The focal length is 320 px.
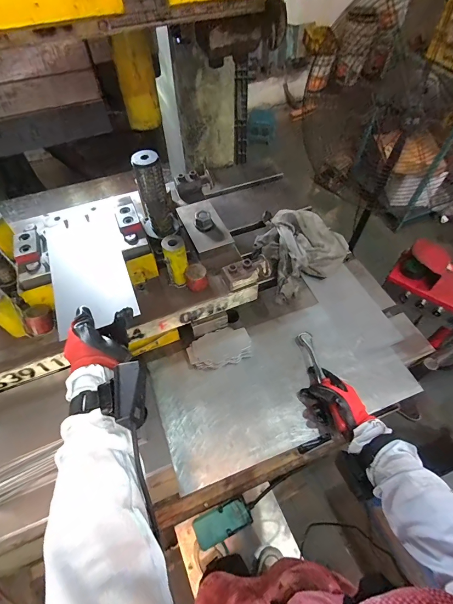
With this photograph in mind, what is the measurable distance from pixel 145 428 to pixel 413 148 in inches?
76.97

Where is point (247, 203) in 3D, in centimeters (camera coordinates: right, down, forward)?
(6.3, -30.4, 97.4)

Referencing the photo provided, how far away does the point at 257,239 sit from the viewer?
84.1 centimetres

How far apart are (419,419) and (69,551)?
179.4 centimetres

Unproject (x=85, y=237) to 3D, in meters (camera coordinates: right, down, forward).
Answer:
(-0.258, -0.118, 0.578)

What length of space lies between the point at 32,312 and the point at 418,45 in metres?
2.77

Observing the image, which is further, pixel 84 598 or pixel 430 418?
pixel 430 418

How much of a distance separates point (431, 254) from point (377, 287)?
0.40 meters

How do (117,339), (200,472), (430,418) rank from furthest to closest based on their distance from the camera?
(430,418)
(200,472)
(117,339)

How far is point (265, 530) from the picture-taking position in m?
1.18

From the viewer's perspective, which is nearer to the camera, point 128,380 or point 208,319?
point 128,380

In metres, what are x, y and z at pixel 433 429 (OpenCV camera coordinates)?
(1.030, 0.635, 1.564)

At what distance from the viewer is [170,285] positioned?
619mm

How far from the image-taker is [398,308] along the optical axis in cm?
120.6

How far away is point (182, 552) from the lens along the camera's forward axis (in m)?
1.15

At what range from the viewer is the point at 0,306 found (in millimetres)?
505

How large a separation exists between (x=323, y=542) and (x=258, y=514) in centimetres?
27.3

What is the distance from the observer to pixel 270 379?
65.5 cm

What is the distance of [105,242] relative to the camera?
0.57 meters

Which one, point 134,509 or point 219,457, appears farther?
point 219,457

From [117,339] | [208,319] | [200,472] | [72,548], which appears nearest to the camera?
[72,548]

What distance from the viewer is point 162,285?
0.62 metres

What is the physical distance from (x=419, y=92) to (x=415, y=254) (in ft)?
1.85
